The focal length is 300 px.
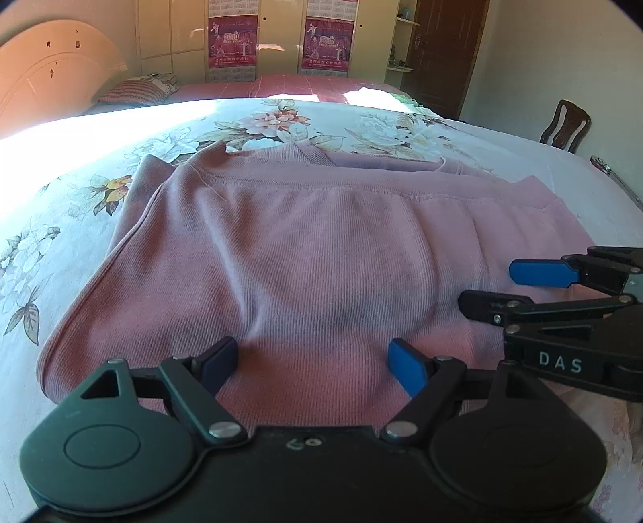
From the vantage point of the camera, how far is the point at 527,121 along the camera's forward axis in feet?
6.64

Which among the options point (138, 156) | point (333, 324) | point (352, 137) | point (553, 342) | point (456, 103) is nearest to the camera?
point (553, 342)

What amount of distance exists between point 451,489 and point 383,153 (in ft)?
1.16

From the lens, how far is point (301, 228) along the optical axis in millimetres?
214

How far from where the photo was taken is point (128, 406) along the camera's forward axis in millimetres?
60

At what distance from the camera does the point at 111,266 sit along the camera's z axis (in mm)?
169

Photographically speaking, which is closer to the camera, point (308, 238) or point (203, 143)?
point (308, 238)

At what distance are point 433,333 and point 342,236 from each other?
3.52 inches

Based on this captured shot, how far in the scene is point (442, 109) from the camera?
9.270ft

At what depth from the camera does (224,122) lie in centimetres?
36.3

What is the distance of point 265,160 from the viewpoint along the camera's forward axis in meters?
0.28

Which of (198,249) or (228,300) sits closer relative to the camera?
(228,300)

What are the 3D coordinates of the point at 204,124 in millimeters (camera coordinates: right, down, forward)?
(-152, -205, 356)

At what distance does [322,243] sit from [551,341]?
0.15 m

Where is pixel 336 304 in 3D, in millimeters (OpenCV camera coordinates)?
(13, 18, 174)

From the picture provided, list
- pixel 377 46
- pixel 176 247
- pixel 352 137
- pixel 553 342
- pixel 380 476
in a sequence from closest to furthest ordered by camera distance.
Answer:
pixel 380 476 → pixel 553 342 → pixel 176 247 → pixel 352 137 → pixel 377 46

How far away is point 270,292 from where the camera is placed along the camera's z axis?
0.581ft

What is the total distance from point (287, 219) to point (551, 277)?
19.5 cm

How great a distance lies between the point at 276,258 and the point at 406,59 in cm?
319.3

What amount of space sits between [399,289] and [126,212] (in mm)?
223

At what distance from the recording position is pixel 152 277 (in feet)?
0.59

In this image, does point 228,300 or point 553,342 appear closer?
point 553,342

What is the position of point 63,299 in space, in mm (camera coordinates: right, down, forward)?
(-187, 19, 164)
